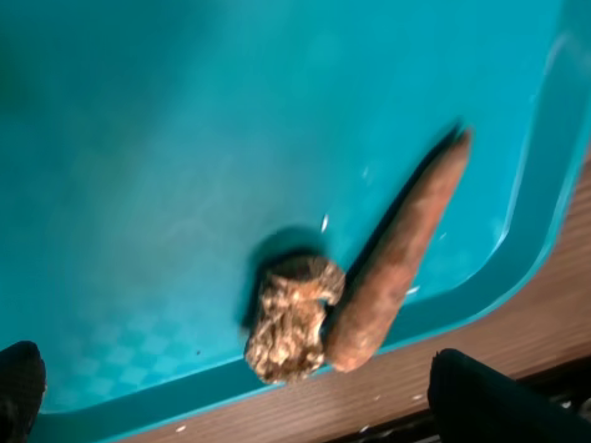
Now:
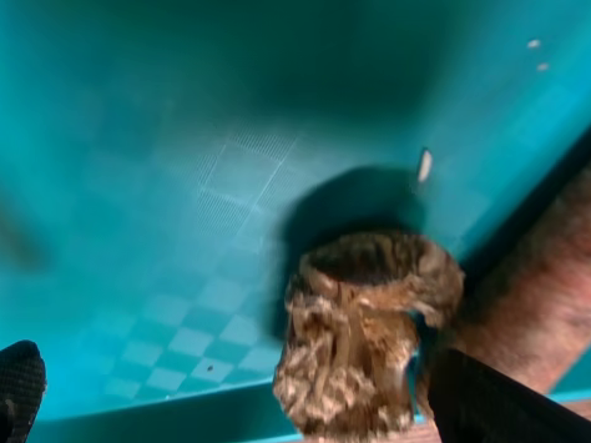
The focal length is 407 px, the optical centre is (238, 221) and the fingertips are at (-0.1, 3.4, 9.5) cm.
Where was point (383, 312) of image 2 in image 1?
[306, 301]
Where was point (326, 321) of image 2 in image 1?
[278, 306]
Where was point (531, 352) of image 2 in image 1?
[376, 313]
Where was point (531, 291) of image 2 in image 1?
[374, 281]
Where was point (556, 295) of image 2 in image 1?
[384, 282]
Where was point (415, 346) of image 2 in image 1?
[323, 317]
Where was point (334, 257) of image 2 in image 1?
[285, 269]
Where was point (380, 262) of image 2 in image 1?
[308, 270]
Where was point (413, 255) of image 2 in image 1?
[322, 266]
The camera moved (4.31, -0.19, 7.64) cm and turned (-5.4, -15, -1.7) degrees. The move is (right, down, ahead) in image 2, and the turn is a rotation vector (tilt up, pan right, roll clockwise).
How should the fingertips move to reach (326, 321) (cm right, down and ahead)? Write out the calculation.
Same point in image 1: (278, 306)
Lens distortion: small
Corrected for the turn = (278, 306) rotated by (5.4, 15, 1.7) degrees = (387, 273)
Parallax in x = 387 − 326 = 61 px
Pixels from centre = 387 − 238 = 149 px
Depth = (focal length × move right − pixels from centre × move ahead) / parallax = (407 × 4.31 − 149 × 7.64) / 61 = (1754.17 − 1138.36) / 61 = 615.81 / 61 = 10.1 cm
Right of the camera = (x − centre x) × depth / focal length = (326 − 238) × 10.1 / 407 = 2.2 cm
Down from the camera = (y − centre y) × depth / focal length = (321 − 221) × 10.1 / 407 = 2.5 cm
From the fingertips = (right, down, depth) − fingertips = (2.2, 2.5, 10.1) − (-0.1, 3.4, 9.5) = (2.3, -0.9, 0.6) cm
Between the fingers? maybe
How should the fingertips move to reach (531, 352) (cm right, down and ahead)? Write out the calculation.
Same point in image 1: (376, 313)
Lens distortion: small
Corrected for the turn = (376, 313) rotated by (5.4, 15, 1.7) degrees = (503, 289)
Parallax in y = 289 − 352 = -63 px
Pixels from centre = 289 − 221 = 68 px
Depth = (focal length × move down − pixels from centre × move ahead) / parallax = (407 × (-0.19) − 68 × 7.64) / (-63) = (-77.33 − 519.52) / (-63) = -596.85 / (-63) = 9.5 cm
Right of the camera = (x − centre x) × depth / focal length = (531 − 238) × 9.5 / 407 = 6.8 cm
Down from the camera = (y − centre y) × depth / focal length = (352 − 221) × 9.5 / 407 = 3.1 cm
From the fingertips = (right, down, depth) − fingertips = (6.8, 3.1, 9.5) − (-0.1, 3.4, 9.5) = (6.9, -0.3, 0.0) cm
Between the fingers? no
